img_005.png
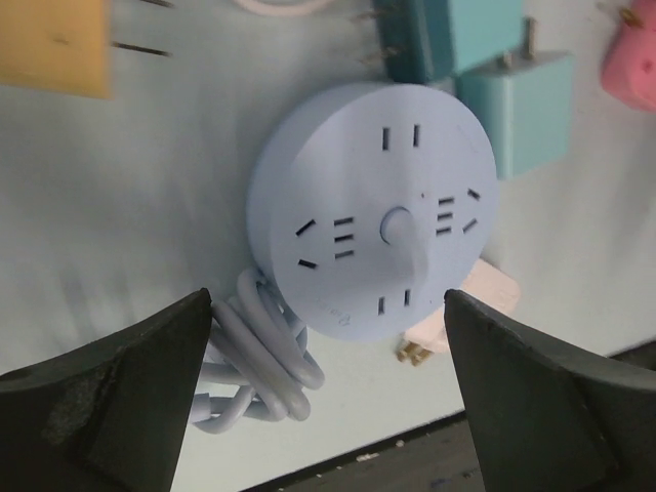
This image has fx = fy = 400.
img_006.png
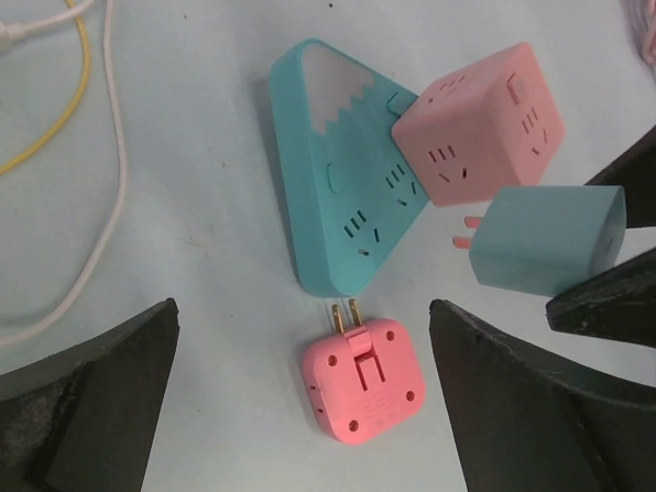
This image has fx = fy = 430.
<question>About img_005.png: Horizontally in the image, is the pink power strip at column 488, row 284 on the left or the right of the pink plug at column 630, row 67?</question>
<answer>left</answer>
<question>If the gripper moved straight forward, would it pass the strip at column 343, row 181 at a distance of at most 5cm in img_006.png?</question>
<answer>yes</answer>
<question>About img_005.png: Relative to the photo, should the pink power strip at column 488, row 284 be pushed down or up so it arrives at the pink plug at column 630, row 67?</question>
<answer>up</answer>
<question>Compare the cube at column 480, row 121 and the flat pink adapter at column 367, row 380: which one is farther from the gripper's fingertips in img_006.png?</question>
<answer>the cube</answer>
